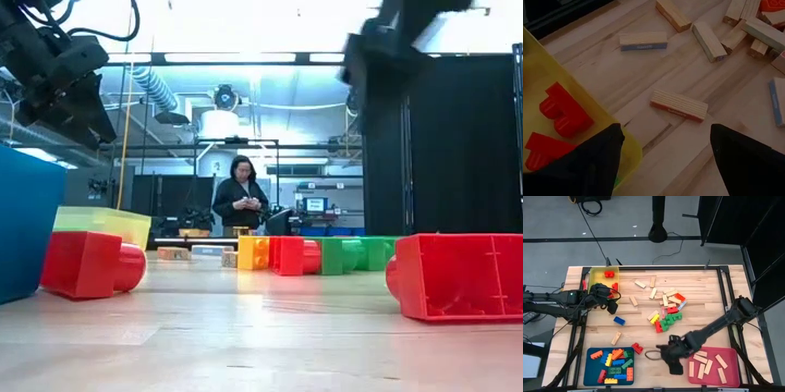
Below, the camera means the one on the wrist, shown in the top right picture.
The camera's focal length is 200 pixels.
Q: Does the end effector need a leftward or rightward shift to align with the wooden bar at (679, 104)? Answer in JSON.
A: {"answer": "right"}
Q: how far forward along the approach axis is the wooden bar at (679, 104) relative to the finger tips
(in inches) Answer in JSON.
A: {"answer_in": 6.2}
